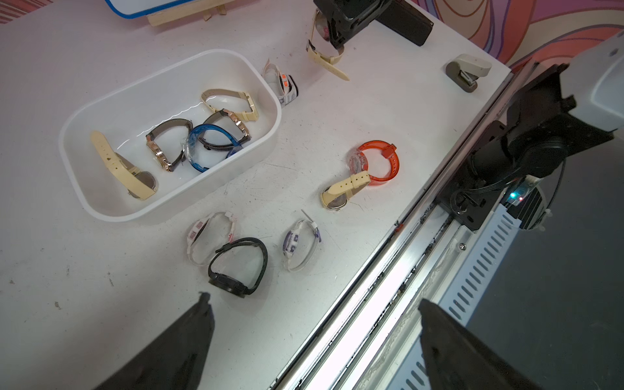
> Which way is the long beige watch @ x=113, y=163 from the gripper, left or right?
Confirmed: left.
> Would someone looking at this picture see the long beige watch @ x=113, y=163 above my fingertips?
Yes.
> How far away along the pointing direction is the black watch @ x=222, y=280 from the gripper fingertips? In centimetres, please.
Around 10.5 cm to go.
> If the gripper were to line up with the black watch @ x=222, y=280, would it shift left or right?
Left.
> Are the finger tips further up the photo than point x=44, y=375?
Yes.
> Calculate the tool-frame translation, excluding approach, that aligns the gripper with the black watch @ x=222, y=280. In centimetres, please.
Go 9.7 cm to the left and 9.7 cm down.
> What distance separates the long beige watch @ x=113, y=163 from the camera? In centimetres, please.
It's 25.2 cm away.
